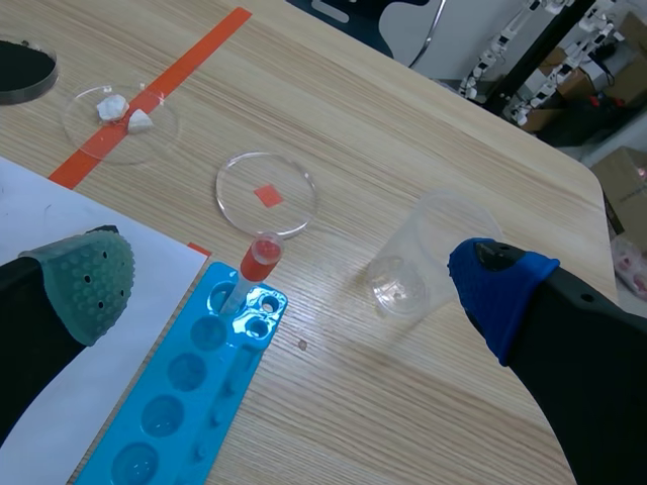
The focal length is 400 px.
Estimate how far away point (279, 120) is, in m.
0.409
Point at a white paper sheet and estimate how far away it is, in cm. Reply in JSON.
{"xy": [41, 212], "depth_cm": 28.3}
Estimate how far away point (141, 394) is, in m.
0.186
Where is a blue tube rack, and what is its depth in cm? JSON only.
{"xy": [163, 440], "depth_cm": 18.1}
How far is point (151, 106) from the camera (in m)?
0.363
